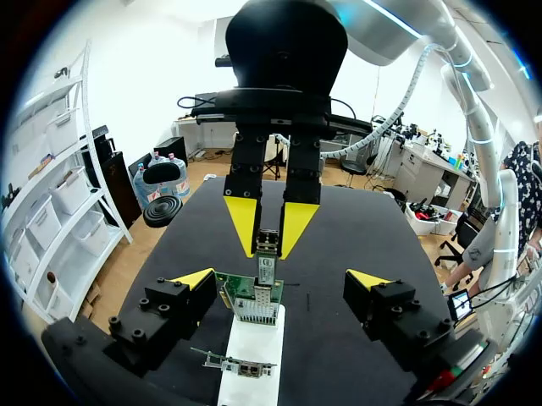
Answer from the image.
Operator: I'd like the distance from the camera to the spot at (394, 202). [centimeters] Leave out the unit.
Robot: 54.0
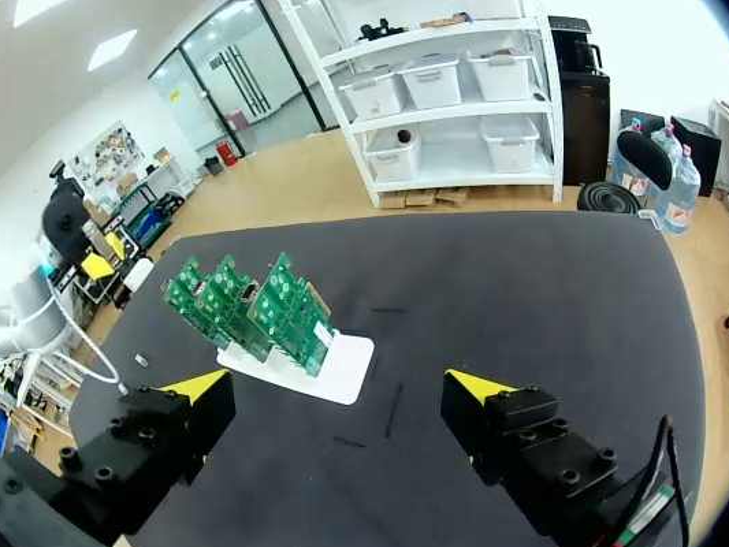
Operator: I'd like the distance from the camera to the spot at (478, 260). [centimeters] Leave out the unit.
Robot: 34.8
